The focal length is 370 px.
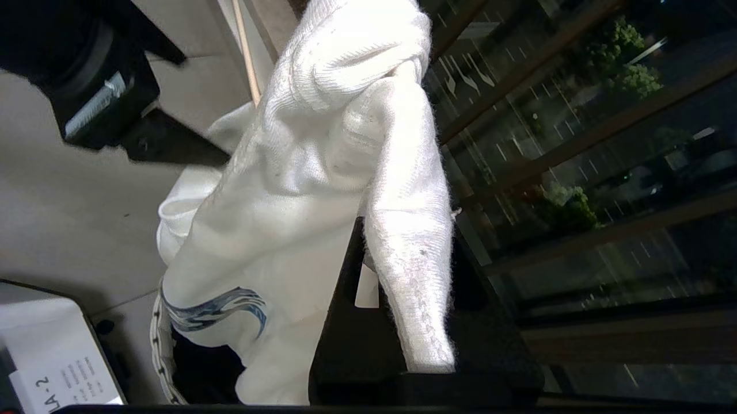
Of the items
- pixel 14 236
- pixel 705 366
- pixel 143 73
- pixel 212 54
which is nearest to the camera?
pixel 143 73

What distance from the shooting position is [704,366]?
0.461m

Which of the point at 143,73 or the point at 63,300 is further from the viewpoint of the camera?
the point at 63,300

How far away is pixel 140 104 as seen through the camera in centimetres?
17.8

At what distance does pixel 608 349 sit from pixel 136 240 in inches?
36.00

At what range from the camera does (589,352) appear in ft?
1.882

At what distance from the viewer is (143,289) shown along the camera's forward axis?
0.767m

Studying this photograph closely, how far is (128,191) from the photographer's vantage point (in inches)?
33.06

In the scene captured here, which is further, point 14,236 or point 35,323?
point 14,236

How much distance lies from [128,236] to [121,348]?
0.234 m

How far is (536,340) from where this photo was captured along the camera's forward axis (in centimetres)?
62.8

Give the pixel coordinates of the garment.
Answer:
(403, 259)

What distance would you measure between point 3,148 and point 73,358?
21.59 inches

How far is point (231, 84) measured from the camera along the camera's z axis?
3.550 ft

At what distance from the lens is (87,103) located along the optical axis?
0.172m

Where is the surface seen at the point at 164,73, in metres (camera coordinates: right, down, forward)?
(-0.562, -0.365, 1.001)

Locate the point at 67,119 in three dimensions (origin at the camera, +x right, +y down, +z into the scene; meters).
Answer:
(-0.144, -0.042, 0.174)

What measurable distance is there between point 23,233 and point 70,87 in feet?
2.565
